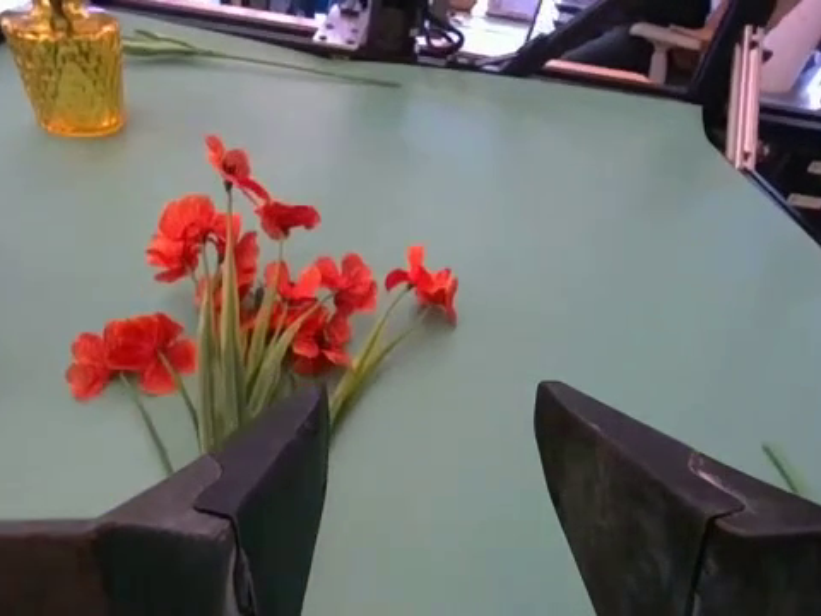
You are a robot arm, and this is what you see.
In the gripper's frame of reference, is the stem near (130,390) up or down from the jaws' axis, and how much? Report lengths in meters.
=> 0.054 m down.
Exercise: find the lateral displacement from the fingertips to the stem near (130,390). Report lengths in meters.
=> 0.116 m to the left.
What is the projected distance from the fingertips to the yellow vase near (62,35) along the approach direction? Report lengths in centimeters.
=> 30.4 cm.
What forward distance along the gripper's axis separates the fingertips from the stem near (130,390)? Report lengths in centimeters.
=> 11.0 cm.
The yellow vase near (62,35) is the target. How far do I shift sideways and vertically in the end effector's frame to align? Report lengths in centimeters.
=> 22.2 cm to the left, then 10.4 cm up.
